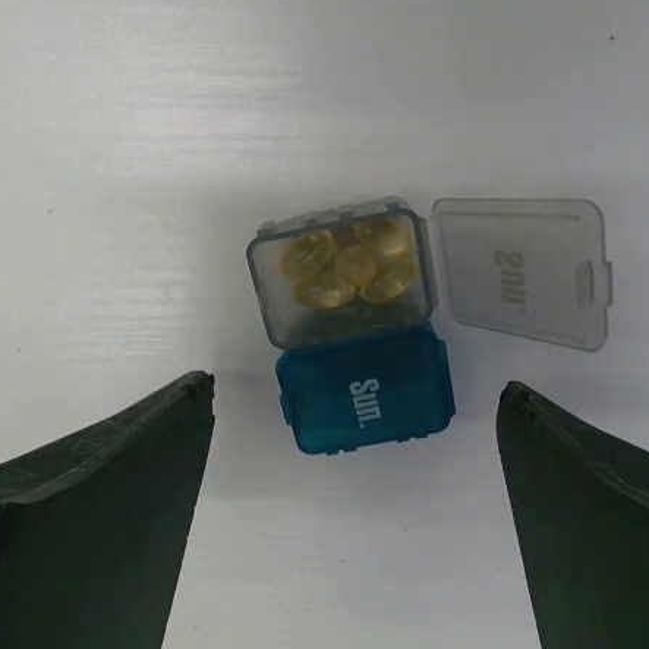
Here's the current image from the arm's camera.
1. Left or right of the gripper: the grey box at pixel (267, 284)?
From what I can see, left.
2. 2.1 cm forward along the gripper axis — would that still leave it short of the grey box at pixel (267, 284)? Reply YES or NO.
NO
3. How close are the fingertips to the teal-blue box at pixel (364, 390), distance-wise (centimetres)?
I'd put it at 1.1 cm.
